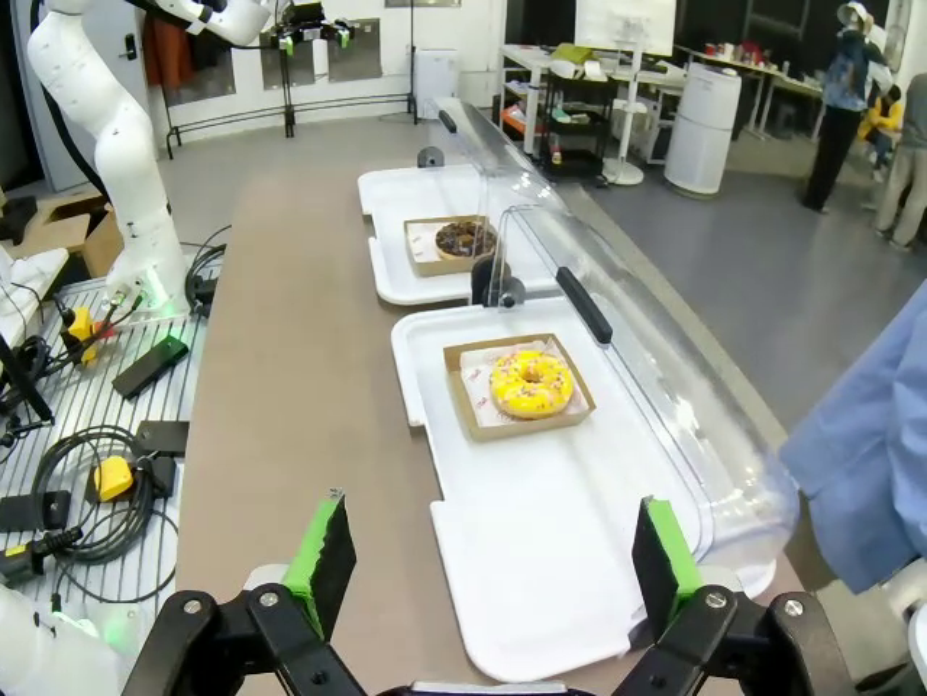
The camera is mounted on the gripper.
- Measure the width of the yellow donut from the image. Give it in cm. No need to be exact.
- Close to 9 centimeters.
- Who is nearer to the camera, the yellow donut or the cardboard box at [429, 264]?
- The yellow donut sits closer.
